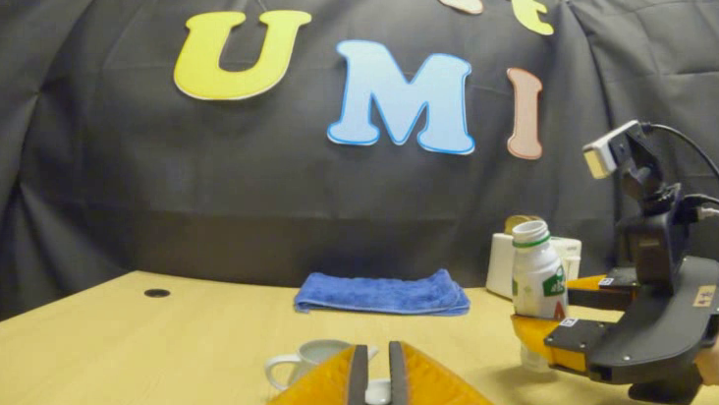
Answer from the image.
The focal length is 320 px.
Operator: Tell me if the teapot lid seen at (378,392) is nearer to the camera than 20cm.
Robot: Yes.
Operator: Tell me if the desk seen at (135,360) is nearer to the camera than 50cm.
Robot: Yes.
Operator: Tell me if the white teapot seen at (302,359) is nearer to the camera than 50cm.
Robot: Yes.
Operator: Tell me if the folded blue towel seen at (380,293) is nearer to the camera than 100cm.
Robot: Yes.
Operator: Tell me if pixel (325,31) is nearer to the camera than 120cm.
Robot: Yes.
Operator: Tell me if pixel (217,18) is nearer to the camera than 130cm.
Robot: Yes.
